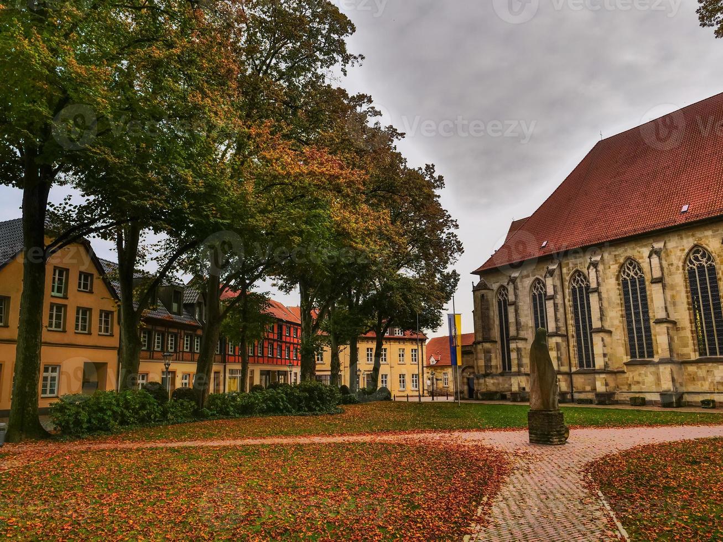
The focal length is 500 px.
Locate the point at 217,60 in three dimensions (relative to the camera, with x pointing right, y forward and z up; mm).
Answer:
(-4621, 16047, 6736)

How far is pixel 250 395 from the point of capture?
20.9 m

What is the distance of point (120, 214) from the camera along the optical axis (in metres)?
15.2

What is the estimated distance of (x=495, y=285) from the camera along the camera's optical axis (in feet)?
121

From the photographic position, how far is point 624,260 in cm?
2855

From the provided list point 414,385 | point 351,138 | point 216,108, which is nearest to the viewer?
point 216,108

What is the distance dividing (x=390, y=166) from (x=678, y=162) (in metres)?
16.8

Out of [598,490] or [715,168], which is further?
[715,168]

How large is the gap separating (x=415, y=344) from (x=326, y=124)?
148 feet

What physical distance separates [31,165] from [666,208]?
2876cm

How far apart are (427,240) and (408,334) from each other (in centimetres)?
3370

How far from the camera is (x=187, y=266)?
71.1 feet

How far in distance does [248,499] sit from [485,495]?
3.36 meters

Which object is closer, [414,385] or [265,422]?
[265,422]

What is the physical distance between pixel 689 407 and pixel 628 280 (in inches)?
289

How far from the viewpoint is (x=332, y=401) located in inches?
915

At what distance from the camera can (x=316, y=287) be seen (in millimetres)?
27094

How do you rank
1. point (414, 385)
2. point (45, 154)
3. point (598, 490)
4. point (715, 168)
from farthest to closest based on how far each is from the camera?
point (414, 385)
point (715, 168)
point (45, 154)
point (598, 490)

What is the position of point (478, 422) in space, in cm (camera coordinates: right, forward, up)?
(419, 1800, -545)

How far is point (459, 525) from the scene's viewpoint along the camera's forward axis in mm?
5961

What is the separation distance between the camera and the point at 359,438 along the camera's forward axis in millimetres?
13820

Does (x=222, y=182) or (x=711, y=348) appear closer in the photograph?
(x=222, y=182)

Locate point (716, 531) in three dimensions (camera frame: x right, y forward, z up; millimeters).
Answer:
(4045, 5711, -2964)
